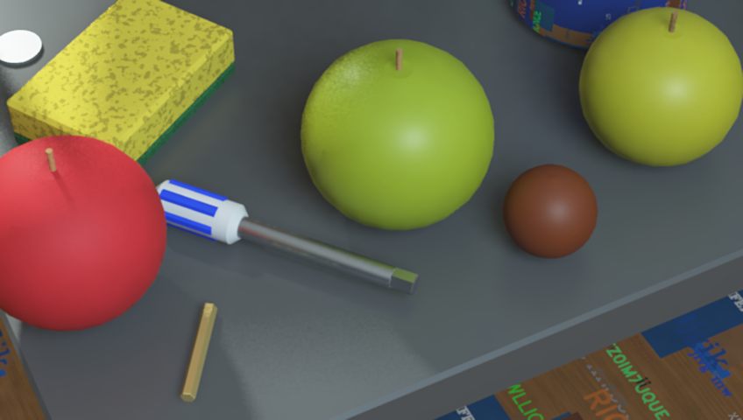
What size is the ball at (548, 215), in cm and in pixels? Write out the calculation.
Physical size ≈ 3.8 cm
Edges: (529, 253), (571, 170)
Size in pixels = √((571 - 529)² + (253 - 170)²) = 93 px
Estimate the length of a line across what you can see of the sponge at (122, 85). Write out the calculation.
Physical size ≈ 6.5 cm
Edges: (76, 38), (172, 135)
Size in pixels = √((172 - 76)² + (135 - 38)²) = 136 px
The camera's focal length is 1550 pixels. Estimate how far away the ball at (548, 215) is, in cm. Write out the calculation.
Distance = focal length × physical size / size in pixels = 1550 × 3.8 / 93 = 63.3 cm
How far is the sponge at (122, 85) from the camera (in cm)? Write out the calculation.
Distance = focal length × physical size / size in pixels = 1550 × 6.5 / 136 = 74.1 cm
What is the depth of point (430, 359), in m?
0.624
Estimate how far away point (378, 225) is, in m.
0.647
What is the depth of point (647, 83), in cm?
65.1
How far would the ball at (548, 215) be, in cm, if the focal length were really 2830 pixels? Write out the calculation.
Distance = focal length × physical size / size in pixels = 2830 × 3.8 / 93 = 115.6 cm
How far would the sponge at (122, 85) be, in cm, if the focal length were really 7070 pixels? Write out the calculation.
Distance = focal length × physical size / size in pixels = 7070 × 6.5 / 136 = 337.9 cm
